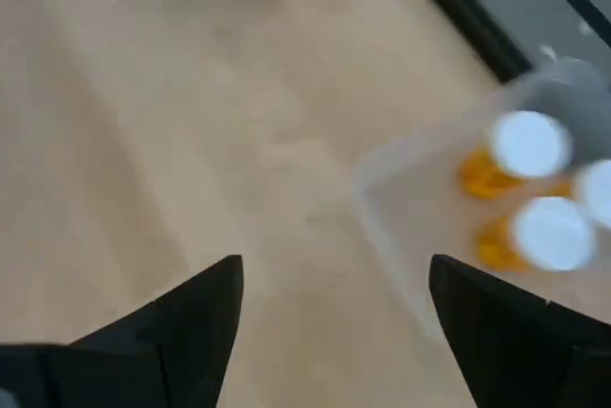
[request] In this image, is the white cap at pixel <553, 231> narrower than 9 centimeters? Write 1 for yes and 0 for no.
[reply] 1
